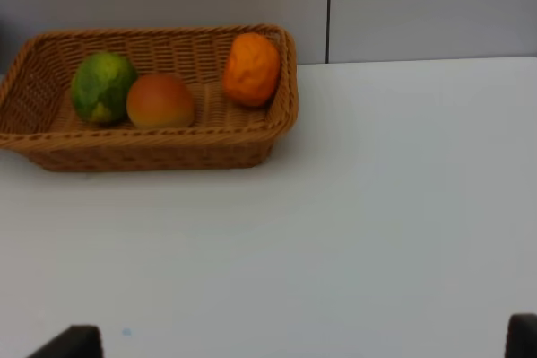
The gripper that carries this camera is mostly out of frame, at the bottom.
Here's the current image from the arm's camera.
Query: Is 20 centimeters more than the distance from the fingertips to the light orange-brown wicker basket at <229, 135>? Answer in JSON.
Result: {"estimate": false}
